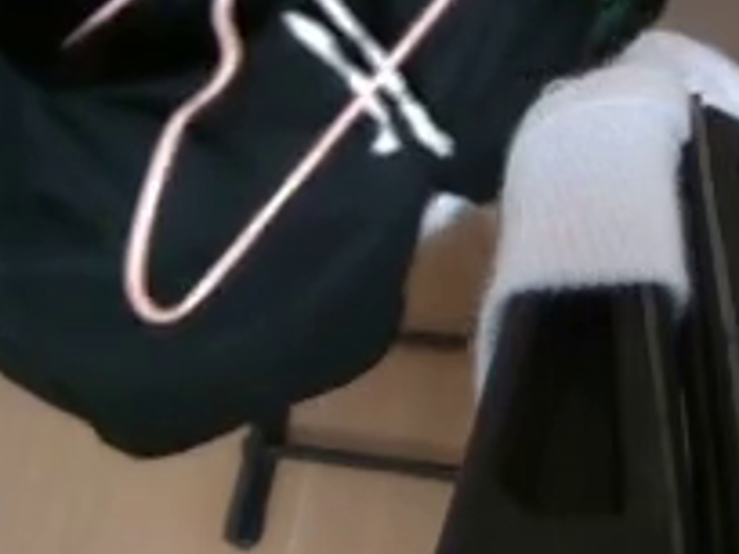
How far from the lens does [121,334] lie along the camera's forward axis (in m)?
0.696

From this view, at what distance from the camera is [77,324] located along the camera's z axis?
26.66 inches

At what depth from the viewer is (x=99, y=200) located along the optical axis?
0.624m

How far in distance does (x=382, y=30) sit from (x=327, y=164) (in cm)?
8.4

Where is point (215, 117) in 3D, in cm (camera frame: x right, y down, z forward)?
(-7.5, -8.2, 61.5)

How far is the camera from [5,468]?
171.3cm

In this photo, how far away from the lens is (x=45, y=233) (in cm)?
63.1

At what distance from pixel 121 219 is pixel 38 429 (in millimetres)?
1152

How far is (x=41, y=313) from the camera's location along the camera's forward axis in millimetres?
660

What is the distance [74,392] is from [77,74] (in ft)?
0.738

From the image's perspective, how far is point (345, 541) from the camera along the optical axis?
4.911ft

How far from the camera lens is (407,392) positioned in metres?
1.545

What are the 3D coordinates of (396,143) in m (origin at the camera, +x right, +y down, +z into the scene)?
(0.017, -0.078, 0.689)

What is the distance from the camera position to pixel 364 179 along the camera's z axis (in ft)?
2.317

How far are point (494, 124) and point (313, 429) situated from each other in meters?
0.883

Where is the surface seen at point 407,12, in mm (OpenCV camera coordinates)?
(21, -143, 636)
